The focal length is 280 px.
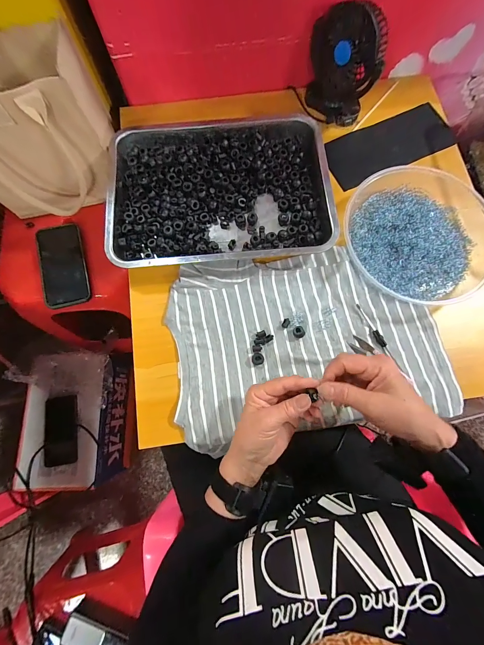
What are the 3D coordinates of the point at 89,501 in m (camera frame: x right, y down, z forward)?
(-0.462, 0.543, 0.867)

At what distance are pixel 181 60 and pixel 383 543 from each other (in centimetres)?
70.2

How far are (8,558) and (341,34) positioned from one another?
57.86 inches

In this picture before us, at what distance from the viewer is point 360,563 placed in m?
0.233

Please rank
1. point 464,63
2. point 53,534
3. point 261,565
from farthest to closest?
point 53,534 → point 464,63 → point 261,565

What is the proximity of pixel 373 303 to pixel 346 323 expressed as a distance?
5.3 cm

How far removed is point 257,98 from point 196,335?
1.516 ft

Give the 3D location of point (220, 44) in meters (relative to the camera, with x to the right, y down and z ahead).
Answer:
(-0.035, -0.454, 0.465)

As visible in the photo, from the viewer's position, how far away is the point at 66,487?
70.5cm

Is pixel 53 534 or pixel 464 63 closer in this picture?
pixel 464 63

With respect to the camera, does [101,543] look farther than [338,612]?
Yes

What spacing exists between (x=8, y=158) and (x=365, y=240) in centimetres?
57.2

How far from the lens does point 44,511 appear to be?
32.69 inches

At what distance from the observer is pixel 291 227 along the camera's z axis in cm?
45.0

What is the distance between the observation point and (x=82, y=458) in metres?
0.710

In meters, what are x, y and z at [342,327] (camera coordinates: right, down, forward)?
(0.152, 0.008, 0.428)

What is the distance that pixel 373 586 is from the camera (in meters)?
0.214

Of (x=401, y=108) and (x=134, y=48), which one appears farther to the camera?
(x=401, y=108)

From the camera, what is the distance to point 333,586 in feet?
0.722

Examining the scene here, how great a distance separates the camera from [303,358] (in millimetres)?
417

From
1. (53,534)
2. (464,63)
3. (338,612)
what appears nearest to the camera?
(338,612)

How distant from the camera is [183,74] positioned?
19.35 inches

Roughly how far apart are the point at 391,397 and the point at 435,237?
0.973 feet
